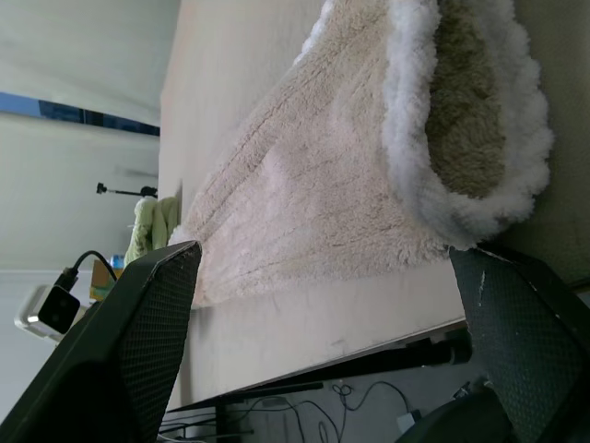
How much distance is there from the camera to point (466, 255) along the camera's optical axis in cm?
8.0

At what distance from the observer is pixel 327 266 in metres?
0.141

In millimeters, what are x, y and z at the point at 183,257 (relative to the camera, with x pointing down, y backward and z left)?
(9, -88, 26)

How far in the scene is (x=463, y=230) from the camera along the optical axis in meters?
0.074

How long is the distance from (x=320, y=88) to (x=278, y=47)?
0.104m

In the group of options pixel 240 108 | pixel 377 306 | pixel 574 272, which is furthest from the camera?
pixel 240 108

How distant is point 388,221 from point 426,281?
0.020m

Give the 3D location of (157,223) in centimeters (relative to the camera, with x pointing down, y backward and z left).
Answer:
(0.3, -54.9, 20.1)

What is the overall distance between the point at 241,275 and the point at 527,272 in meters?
0.174

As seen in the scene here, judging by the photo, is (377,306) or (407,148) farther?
(377,306)

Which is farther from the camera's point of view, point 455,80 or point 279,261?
point 279,261

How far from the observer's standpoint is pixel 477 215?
73mm

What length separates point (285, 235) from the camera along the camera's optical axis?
0.167 m

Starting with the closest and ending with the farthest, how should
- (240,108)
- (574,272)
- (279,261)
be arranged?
(574,272) < (279,261) < (240,108)

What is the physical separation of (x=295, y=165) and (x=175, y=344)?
93mm

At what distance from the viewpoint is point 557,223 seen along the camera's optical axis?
76 mm

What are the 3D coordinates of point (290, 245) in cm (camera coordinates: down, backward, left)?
(1.0, -16.3, 0.0)

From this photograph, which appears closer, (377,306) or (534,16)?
(534,16)

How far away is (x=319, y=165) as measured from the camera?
13.6cm

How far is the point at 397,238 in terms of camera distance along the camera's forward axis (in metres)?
0.105

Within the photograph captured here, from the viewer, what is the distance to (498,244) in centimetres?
7.8

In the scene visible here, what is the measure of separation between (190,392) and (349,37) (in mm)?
391

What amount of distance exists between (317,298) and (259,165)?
0.074 m
